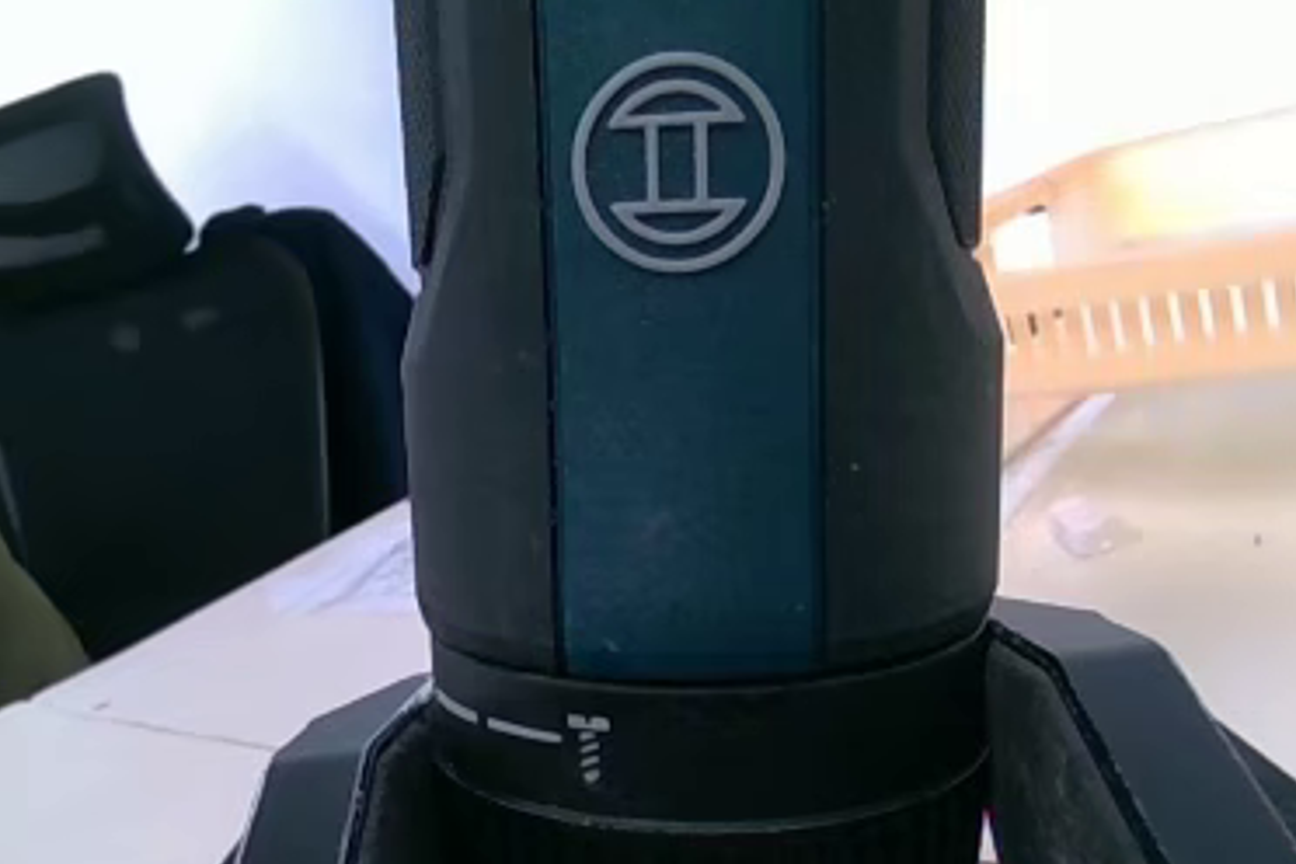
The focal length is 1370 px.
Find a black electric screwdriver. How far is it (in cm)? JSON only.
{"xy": [705, 353], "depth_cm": 7.4}
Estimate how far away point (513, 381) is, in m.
0.08
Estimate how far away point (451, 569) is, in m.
0.08
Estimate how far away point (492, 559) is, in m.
0.08
